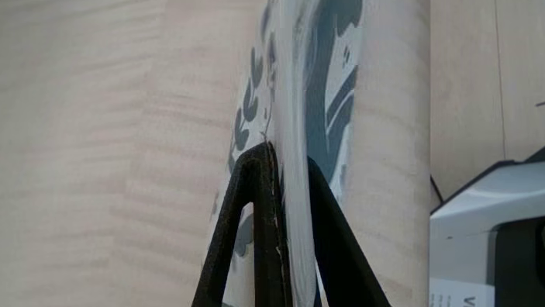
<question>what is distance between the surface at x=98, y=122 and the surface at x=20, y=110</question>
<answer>49 mm</answer>
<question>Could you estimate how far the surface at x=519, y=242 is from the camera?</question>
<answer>669 mm</answer>
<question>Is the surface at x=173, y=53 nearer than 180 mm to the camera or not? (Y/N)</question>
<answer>N</answer>
